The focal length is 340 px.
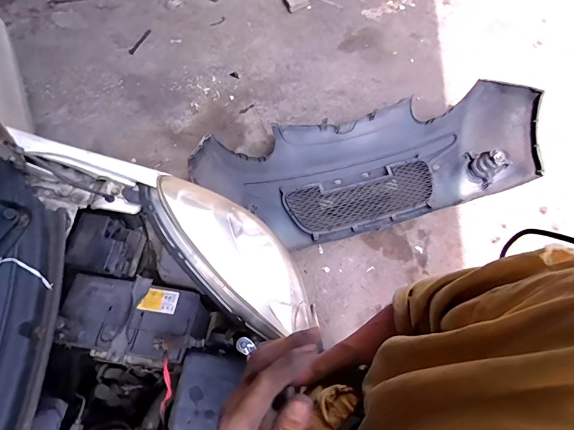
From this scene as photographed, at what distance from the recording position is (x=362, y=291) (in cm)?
157.9

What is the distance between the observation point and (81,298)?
0.644 metres

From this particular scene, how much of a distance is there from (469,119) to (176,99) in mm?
1711

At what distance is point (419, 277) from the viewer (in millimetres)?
1605

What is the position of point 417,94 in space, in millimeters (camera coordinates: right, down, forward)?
(883, -813, 2301)

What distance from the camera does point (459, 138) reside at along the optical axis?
1.819 m

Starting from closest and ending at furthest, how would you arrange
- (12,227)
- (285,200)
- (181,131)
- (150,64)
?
(12,227) → (285,200) → (181,131) → (150,64)

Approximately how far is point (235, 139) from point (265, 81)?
499mm

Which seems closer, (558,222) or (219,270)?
(219,270)

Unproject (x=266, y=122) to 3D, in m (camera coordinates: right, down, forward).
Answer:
(-0.123, -0.567, 2.082)

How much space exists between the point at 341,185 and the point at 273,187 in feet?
1.247

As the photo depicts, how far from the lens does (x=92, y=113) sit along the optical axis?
6.914ft

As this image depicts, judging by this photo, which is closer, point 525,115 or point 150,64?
point 525,115

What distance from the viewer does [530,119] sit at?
1.600m

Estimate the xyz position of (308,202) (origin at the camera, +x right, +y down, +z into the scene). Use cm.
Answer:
(11.1, -6.5, 174.3)

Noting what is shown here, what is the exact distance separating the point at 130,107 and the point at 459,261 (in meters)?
2.077

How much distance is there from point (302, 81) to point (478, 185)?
4.095 ft

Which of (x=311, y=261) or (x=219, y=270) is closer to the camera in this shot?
(x=219, y=270)

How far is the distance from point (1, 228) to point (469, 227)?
5.969 feet

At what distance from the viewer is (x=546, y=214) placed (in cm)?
174.2

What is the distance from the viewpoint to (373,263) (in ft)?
5.395

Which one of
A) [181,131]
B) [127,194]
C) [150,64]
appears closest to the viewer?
[127,194]

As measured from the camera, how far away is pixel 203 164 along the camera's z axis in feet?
4.549
